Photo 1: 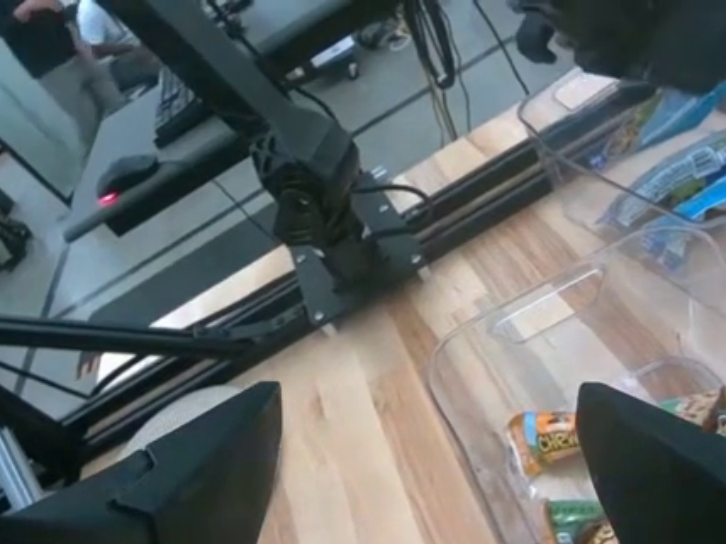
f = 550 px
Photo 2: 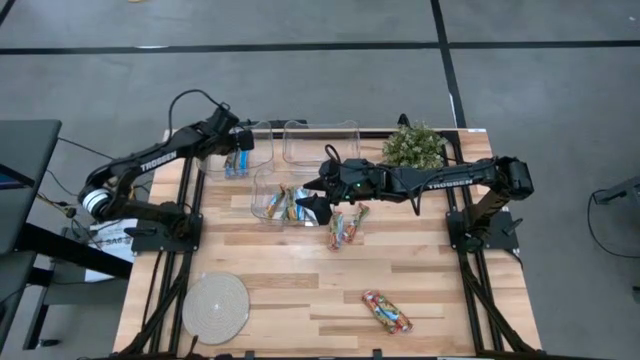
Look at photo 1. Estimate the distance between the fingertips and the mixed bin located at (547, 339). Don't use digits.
Three hundred thirty-four millimetres

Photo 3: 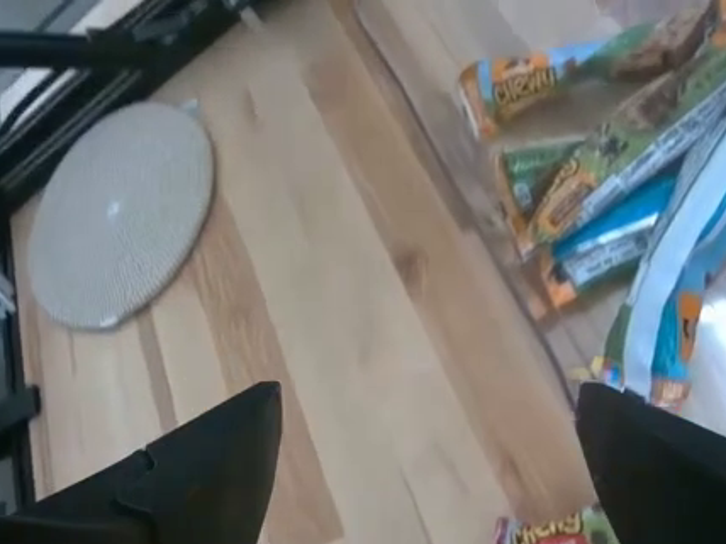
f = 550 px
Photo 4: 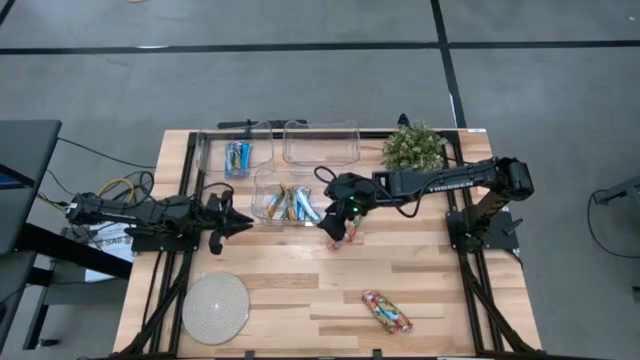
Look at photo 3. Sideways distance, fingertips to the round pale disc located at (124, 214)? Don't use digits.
Two hundred eleven millimetres left

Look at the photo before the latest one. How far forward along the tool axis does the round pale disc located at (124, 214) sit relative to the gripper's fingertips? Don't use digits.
Three hundred thirty-five millimetres

